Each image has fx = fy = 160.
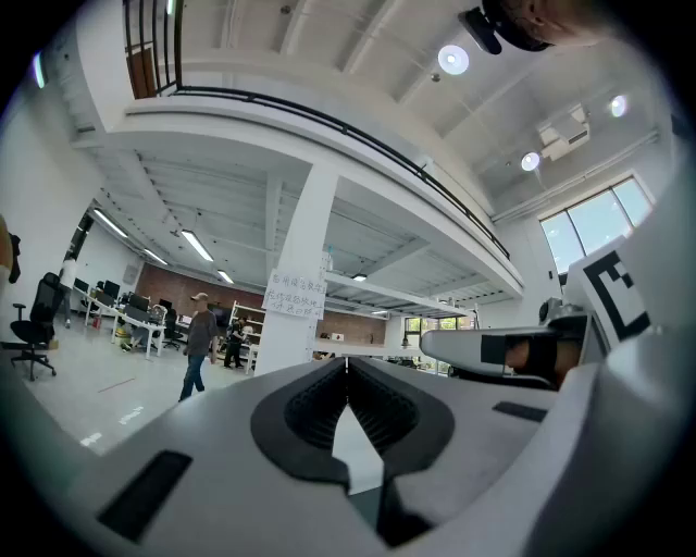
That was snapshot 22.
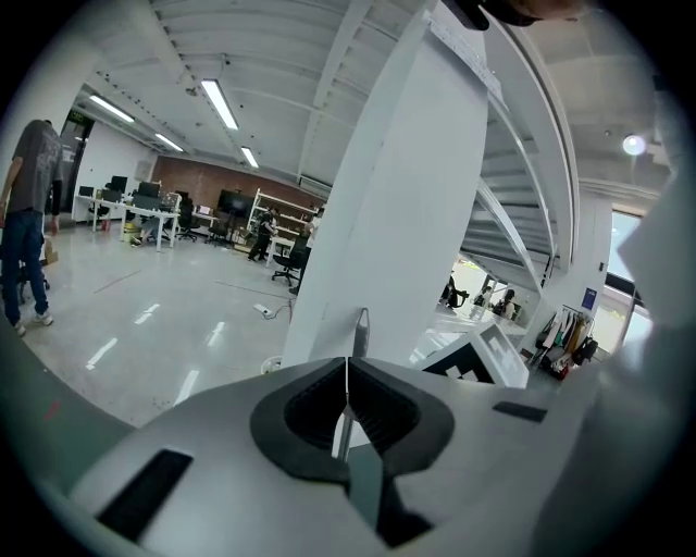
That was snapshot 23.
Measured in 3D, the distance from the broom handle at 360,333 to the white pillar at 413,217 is 0.18 meters.
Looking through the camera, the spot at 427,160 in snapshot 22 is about 3.13 meters away.
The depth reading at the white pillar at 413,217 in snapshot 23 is 0.22 meters.
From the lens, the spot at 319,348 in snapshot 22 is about 0.89 meters away.
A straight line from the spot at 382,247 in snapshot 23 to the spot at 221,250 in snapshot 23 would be 5.24 meters long.
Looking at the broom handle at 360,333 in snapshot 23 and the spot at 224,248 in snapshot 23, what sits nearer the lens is the broom handle at 360,333 in snapshot 23.
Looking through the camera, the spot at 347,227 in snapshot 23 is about 0.21 meters away.
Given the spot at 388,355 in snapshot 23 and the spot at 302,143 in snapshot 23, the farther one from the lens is the spot at 302,143 in snapshot 23.
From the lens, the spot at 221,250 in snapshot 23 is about 3.95 meters away.
